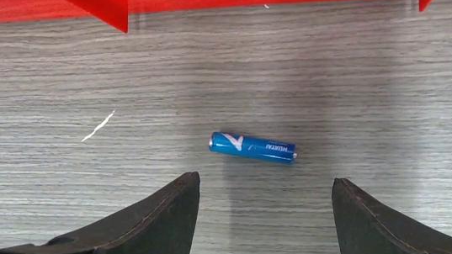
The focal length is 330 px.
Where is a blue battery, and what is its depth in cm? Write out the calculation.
Location: (232, 145)
Edge pixels: (209, 141), (296, 155)
Size in pixels = √((296 - 209)² + (155 - 141)²) = 88 px
Physical size ≈ 4.3 cm
Distance from the camera = focal length × physical size / size in pixels = 330 × 4.3 / 88 = 16.1 cm
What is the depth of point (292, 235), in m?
0.166
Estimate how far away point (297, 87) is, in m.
0.165
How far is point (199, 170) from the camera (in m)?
0.173
